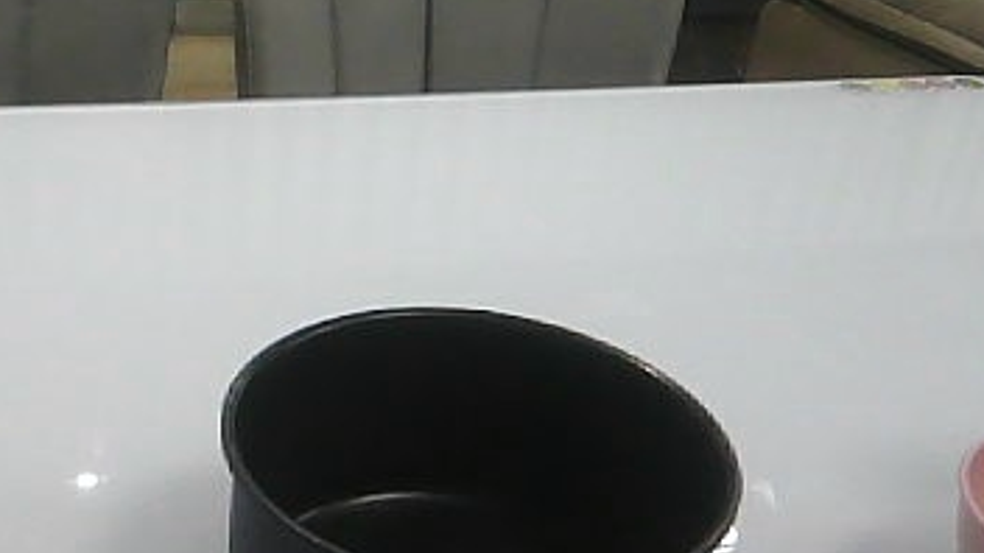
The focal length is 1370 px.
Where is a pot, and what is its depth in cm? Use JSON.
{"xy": [485, 501], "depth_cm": 54.5}
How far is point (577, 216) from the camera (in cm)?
83.4
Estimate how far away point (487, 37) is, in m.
1.445
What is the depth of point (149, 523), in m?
0.534
